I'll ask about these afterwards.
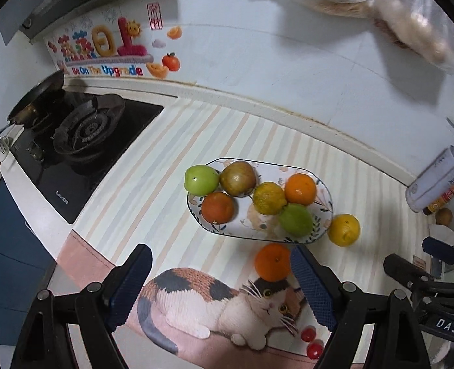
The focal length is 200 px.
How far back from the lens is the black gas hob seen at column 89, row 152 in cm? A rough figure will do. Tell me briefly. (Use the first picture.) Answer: 44 centimetres from the camera.
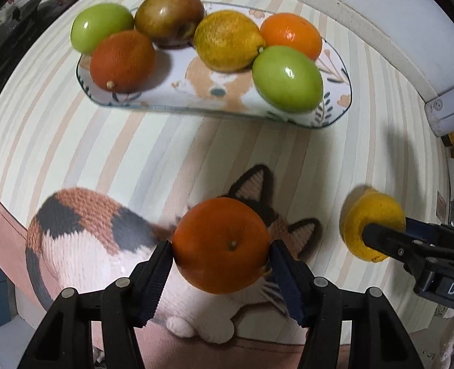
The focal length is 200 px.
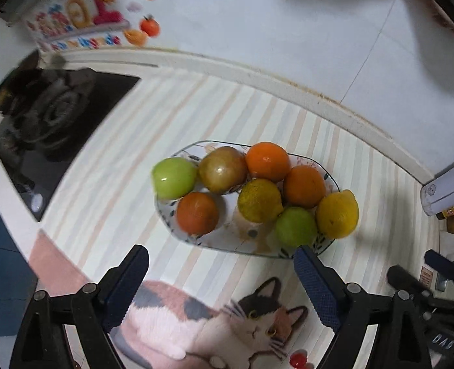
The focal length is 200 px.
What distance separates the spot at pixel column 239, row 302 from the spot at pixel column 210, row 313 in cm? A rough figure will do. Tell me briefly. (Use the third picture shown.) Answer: Around 4 centimetres.
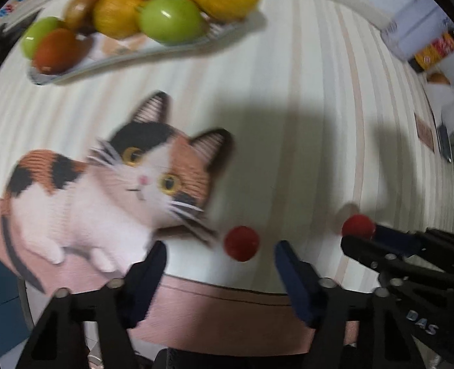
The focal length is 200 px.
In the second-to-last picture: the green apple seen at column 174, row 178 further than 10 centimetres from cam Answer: yep
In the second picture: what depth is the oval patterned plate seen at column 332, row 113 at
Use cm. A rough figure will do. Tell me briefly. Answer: Looks like 16 centimetres.
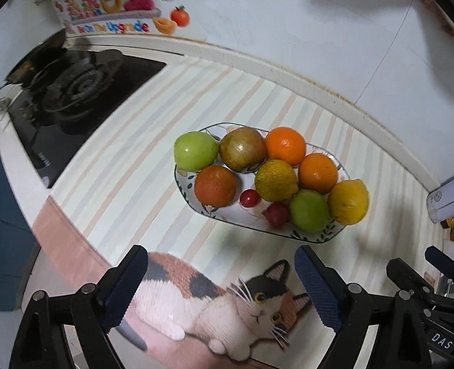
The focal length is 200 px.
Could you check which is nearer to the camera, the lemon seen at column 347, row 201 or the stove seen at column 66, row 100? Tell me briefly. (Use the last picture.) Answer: The lemon is closer.
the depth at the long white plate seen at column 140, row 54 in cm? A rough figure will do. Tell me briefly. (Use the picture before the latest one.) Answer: Its depth is about 14 centimetres.
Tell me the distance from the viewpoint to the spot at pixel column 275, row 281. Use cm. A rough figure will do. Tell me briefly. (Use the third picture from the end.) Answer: 26 centimetres, roughly.
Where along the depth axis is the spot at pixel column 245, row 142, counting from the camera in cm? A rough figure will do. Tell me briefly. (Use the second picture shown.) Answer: That's 17 centimetres.
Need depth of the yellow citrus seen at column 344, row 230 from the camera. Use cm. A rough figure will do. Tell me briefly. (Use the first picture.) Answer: It's roughly 30 centimetres from the lens.
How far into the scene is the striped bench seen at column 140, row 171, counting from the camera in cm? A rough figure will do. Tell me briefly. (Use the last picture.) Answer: About 31 centimetres.
